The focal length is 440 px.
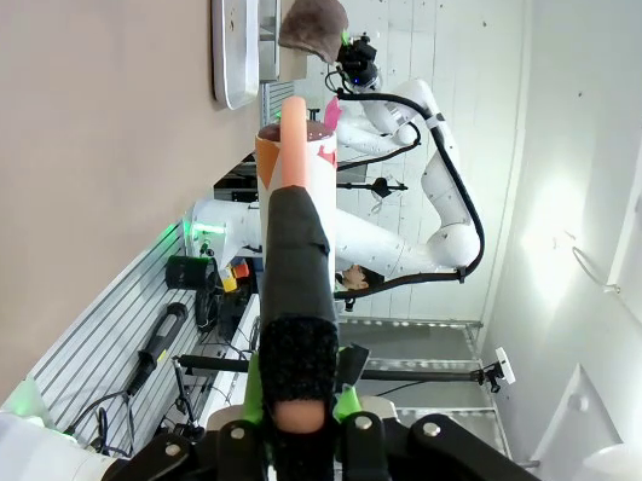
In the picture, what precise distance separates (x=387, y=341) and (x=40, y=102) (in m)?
4.455

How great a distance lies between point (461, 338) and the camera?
14.913 ft

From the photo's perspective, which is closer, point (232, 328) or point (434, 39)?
point (232, 328)

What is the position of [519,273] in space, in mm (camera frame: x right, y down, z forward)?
(1829, 287, 3740)

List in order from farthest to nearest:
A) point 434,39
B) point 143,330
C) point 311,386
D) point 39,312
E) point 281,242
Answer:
point 434,39 > point 143,330 > point 39,312 > point 281,242 > point 311,386

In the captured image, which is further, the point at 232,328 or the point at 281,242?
the point at 232,328

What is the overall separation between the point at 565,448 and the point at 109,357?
2992mm

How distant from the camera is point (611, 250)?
2.291 meters

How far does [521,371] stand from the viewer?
11.042ft

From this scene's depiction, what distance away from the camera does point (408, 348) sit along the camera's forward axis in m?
4.362

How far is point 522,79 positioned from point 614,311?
2.513 metres

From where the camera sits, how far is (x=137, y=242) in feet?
1.683

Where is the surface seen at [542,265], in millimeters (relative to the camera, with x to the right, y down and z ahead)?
(1818, 182, 3275)

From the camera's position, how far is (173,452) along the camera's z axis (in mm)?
98

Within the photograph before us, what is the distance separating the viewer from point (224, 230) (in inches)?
42.06

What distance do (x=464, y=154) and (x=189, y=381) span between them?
3.759 metres

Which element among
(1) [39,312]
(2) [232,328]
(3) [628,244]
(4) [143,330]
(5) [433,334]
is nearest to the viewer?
(1) [39,312]

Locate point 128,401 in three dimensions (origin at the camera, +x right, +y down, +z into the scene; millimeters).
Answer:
(-363, 302, 730)

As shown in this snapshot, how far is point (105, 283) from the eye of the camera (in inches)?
17.33

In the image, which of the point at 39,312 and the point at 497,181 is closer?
the point at 39,312

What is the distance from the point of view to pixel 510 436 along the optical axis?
3.336 m

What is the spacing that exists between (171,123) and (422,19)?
3842mm

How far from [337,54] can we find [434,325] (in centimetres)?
420.6
